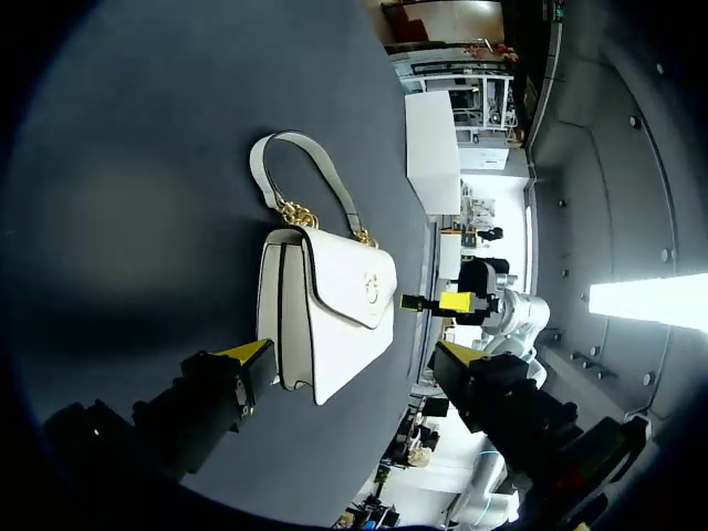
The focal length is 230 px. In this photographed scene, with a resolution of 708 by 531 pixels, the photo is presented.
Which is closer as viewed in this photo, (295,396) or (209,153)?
(209,153)

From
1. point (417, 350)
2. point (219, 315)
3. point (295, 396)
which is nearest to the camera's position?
point (219, 315)

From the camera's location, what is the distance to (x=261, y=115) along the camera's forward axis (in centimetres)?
16.2

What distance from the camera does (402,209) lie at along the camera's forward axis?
22.58 inches

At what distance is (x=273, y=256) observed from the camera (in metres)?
0.174

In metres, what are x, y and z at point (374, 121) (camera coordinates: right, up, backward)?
(0.040, 0.276, -0.393)

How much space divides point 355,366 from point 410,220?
527mm

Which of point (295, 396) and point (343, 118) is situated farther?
point (343, 118)

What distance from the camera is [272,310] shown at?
0.173 metres

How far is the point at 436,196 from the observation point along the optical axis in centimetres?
69.8

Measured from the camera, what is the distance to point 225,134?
0.135 m

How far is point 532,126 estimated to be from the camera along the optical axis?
302.2cm

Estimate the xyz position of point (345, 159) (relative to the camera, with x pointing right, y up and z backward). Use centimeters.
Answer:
(-1.1, 14.3, -30.0)

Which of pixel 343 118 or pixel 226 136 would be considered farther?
pixel 343 118

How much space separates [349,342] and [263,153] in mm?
181

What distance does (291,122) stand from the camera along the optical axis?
197mm

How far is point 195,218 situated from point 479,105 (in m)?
4.257

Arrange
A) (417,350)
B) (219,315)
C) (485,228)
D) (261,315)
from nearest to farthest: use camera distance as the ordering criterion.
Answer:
(219,315), (261,315), (417,350), (485,228)

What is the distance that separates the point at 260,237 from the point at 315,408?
0.222 meters

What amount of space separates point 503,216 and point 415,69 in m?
4.121

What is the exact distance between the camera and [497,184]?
485.7 cm

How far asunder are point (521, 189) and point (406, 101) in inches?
230.92

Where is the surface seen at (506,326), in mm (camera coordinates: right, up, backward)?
(299, -124, -377)
